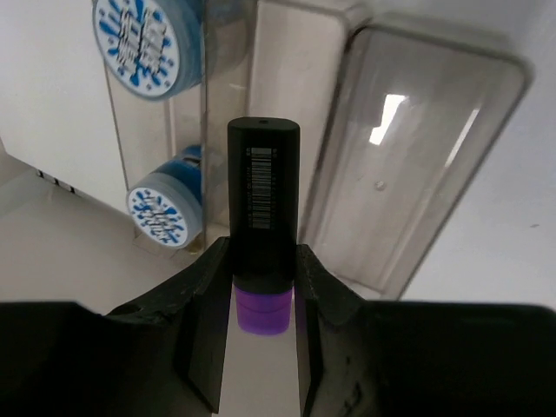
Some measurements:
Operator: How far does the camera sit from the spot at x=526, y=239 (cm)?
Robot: 23.7
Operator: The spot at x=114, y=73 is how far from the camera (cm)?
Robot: 21.1
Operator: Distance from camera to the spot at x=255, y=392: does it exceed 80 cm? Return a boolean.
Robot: false
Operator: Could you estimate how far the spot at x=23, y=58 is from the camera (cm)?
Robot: 34.3
